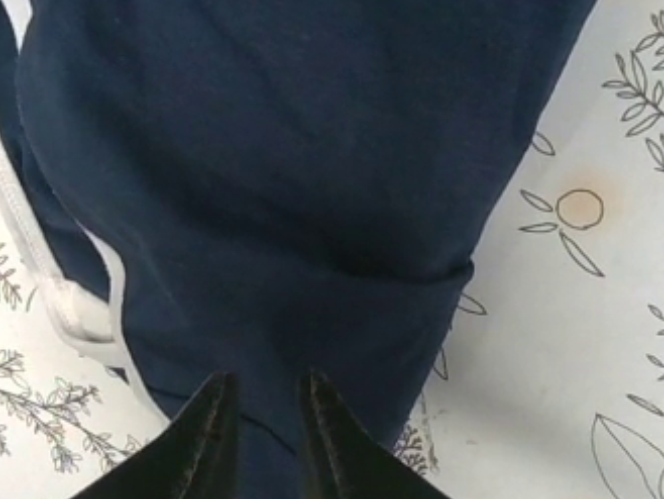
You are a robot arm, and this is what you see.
Input: Please identify which of the point at 21,152 and the point at 436,249 is nearest the camera.
(A) the point at 436,249
(B) the point at 21,152
Output: A
Input: If I'm looking through this camera, how far away is the point at 572,354?
(A) 0.092 metres
(B) 0.297 metres
(C) 0.165 metres
(D) 0.051 metres
Output: C
Input: Is the gap between the camera and the point at 416,144 smaller than 0.09 metres?
(A) Yes
(B) No
Output: B
Input: I want to know how far the point at 560,390 is from the camera.
(A) 0.326 metres
(B) 0.168 metres
(C) 0.634 metres
Output: B
Input: How far off is the point at 554,140 from whoever took this picture?
(A) 0.154 metres
(B) 0.250 metres
Output: A
